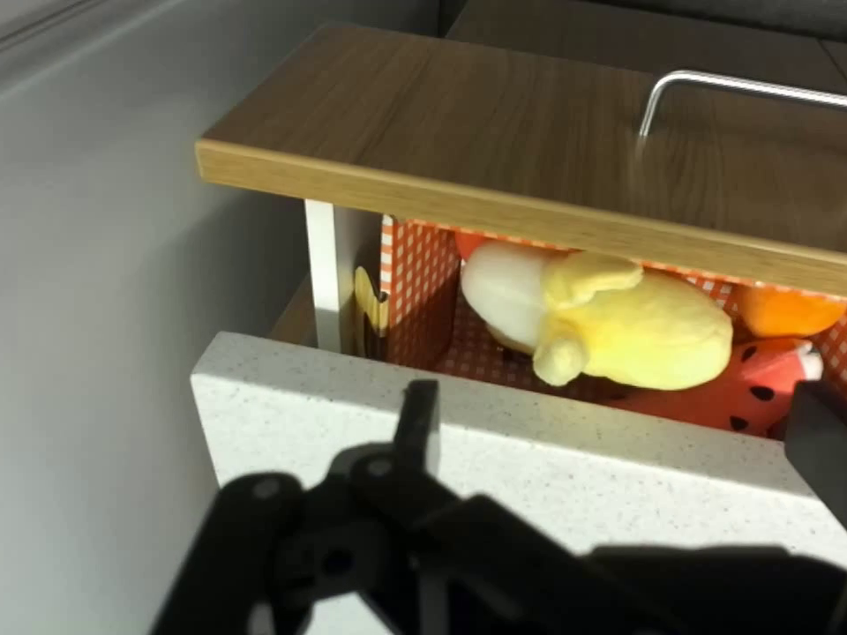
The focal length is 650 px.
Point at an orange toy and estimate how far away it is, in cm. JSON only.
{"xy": [788, 310], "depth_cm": 32.9}
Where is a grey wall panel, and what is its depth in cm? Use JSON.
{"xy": [78, 353], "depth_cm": 33.1}
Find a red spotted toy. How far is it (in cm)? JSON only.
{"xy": [730, 398], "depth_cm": 33.7}
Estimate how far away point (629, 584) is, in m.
0.080
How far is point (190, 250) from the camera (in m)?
0.416
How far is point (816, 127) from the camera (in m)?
0.312
